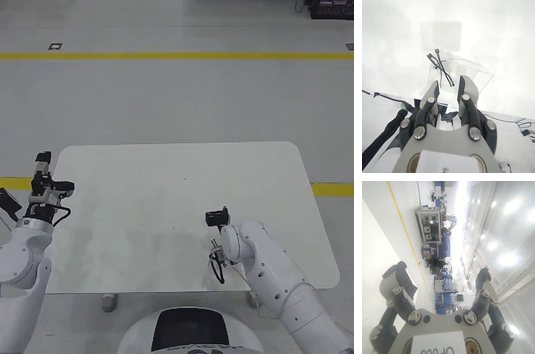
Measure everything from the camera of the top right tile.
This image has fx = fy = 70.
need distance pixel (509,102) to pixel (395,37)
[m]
0.288 m
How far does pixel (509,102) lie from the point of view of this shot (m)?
0.190 m
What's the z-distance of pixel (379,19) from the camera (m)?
0.108 m
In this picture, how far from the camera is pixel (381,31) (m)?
0.118 m
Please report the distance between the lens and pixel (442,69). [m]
0.142 m
